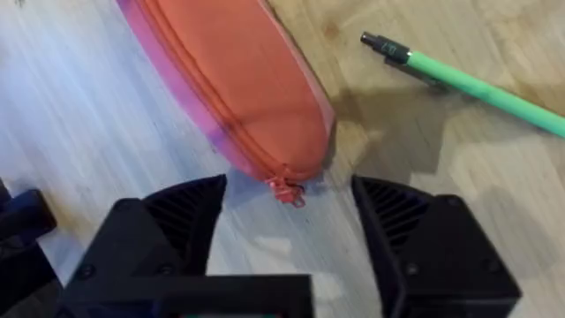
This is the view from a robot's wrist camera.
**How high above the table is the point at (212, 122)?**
roughly 8.5 cm

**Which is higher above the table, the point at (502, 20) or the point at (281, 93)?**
the point at (281, 93)

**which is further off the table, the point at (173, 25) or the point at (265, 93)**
the point at (173, 25)

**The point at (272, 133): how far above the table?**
roughly 6.9 cm

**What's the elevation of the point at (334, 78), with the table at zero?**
roughly 0.0 cm

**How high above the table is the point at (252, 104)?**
roughly 7.1 cm

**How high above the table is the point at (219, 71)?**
roughly 7.9 cm

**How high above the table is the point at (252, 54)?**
roughly 5.8 cm

